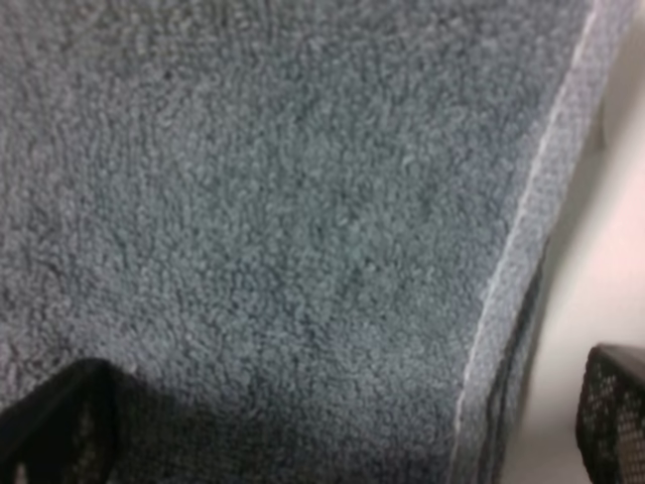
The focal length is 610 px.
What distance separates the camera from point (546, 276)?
0.363 feet

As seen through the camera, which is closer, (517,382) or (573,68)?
(573,68)

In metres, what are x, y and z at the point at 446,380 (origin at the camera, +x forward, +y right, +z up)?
(0.104, 0.021, -0.023)

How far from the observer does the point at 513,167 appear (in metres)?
0.093

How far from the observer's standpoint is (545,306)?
0.368 ft

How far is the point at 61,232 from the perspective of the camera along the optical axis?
0.103 m

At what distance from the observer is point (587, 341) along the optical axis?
11.3cm

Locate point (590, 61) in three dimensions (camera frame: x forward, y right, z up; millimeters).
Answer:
(86, 37, 25)

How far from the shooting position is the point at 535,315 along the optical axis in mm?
110

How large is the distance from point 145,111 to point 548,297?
0.076m

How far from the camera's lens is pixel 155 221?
0.330ft

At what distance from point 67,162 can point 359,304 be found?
0.172ft

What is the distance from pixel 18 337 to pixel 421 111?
78 mm

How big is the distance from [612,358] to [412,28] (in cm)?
6.3

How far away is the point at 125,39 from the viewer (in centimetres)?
9.3

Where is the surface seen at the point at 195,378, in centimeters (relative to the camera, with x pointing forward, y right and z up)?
(10.6, -2.2, -2.3)

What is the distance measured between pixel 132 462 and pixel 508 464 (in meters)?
0.071

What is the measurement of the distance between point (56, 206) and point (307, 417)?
0.055m

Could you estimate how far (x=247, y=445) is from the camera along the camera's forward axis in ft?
0.361

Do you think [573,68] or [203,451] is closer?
[573,68]
